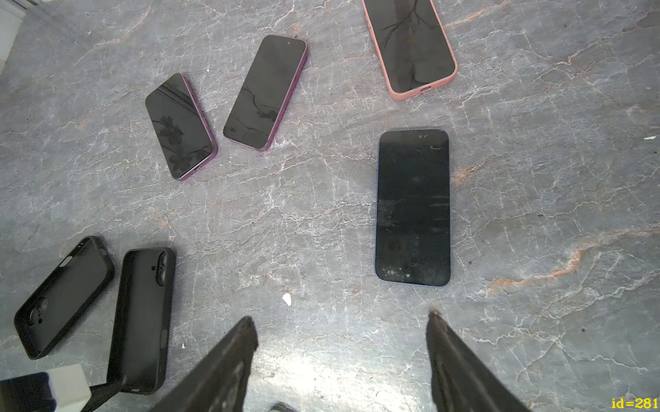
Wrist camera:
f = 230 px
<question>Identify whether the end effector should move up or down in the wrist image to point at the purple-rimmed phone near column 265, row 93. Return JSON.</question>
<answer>{"value": "up"}</answer>
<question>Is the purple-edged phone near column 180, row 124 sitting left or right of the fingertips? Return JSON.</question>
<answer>{"value": "left"}</answer>
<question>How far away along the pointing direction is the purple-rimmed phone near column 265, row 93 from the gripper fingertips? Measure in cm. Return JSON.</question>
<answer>{"value_cm": 26.4}</answer>
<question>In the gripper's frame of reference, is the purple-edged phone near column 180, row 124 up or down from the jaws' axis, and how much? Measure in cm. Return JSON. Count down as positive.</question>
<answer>{"down_cm": -2.7}</answer>
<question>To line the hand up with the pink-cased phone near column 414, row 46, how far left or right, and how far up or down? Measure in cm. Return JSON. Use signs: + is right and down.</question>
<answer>{"right_cm": 8.9, "down_cm": -11.1}</answer>
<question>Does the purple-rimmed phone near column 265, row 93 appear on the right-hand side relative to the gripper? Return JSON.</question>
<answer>{"value": false}</answer>
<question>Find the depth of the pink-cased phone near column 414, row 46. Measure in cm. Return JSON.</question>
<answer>{"value_cm": 26.4}</answer>
